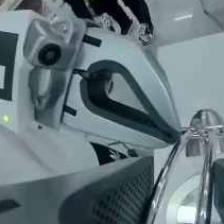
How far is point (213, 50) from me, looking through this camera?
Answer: 30.6 centimeters
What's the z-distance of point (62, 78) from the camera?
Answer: 13.7 centimeters
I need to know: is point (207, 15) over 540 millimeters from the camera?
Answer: yep
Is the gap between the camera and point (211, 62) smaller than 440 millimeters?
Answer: yep
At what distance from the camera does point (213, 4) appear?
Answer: 124.8 centimeters
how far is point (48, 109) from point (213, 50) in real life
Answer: 35.8 centimeters
